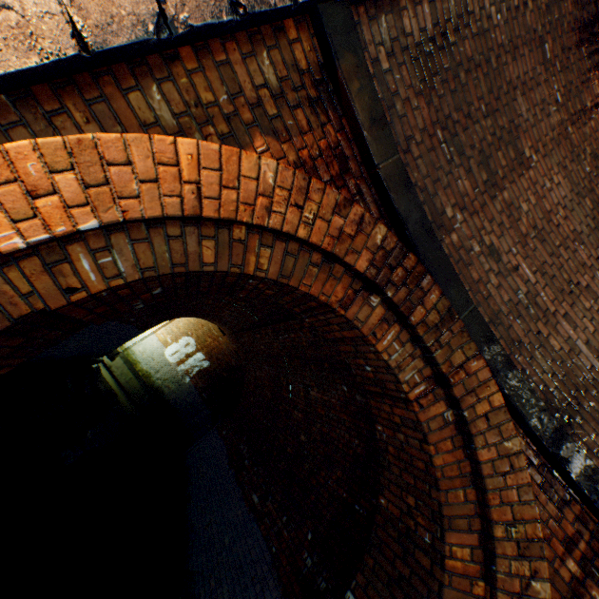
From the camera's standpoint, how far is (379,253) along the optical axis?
222 cm

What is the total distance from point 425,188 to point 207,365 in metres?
15.2

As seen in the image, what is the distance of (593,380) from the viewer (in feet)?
9.75

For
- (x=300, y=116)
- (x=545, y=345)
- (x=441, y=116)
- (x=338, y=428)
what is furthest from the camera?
(x=338, y=428)

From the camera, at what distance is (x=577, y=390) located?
2886 mm

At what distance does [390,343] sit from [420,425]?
2.28 ft

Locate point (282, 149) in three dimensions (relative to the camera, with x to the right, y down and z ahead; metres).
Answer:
(-0.11, -0.99, 2.00)

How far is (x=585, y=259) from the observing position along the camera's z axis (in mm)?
3405

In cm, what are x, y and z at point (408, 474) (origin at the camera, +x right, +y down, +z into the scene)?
(94, 151, 262)

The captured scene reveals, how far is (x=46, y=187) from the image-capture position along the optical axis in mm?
1329

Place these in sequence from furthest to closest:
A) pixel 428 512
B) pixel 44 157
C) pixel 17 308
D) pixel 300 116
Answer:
1. pixel 428 512
2. pixel 300 116
3. pixel 17 308
4. pixel 44 157

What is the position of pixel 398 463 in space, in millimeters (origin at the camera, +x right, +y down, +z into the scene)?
(893, 1473, 2739)

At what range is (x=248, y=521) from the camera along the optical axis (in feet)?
18.5

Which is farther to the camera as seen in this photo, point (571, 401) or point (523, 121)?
point (523, 121)

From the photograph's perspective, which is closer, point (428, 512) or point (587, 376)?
point (428, 512)

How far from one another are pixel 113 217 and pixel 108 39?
0.76 m

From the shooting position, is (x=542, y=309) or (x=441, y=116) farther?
(x=542, y=309)

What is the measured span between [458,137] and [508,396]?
233cm

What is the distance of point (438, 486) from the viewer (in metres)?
2.32

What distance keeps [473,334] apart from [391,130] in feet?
5.87

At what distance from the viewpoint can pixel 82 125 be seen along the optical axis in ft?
4.85

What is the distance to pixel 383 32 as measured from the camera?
2.31 m

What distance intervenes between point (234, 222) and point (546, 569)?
319cm
